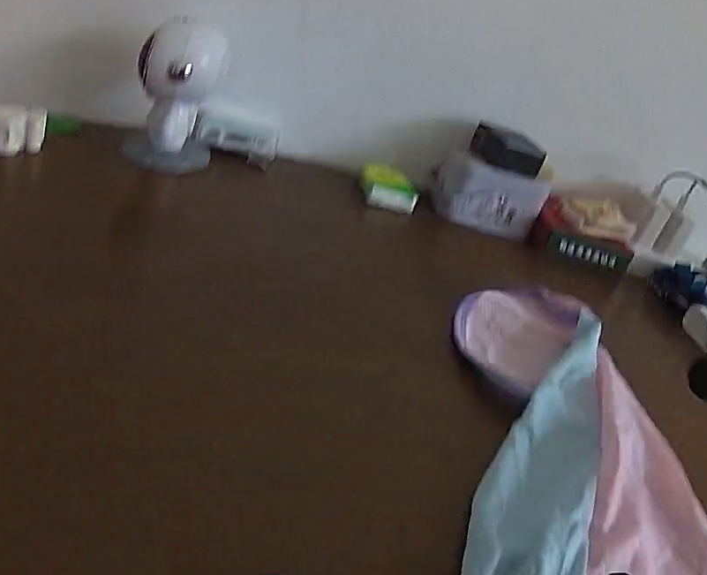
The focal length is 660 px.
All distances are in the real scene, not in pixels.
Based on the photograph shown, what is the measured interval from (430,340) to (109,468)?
0.24 meters

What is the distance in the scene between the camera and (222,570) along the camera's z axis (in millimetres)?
242

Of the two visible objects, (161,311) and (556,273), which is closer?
(161,311)

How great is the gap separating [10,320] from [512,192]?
46.2 centimetres

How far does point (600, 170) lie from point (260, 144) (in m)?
0.37

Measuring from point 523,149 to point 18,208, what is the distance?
44.9cm

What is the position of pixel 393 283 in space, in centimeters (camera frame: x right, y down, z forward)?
(2.9, -0.3, 49.3)

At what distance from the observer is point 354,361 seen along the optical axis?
0.39 m

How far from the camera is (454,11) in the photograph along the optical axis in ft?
2.00

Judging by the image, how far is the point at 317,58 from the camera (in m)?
0.63

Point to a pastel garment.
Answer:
(565, 533)

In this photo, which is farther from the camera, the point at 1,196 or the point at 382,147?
the point at 382,147

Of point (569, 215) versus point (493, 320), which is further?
point (569, 215)

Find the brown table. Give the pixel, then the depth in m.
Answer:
(53,374), 0.311 m

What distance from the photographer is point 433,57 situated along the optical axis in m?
0.64

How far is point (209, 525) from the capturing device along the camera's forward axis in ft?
0.85

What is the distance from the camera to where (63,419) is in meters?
0.29

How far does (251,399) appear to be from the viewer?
33.7cm

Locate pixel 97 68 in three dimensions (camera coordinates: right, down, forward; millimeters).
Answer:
(-262, -231, 615)
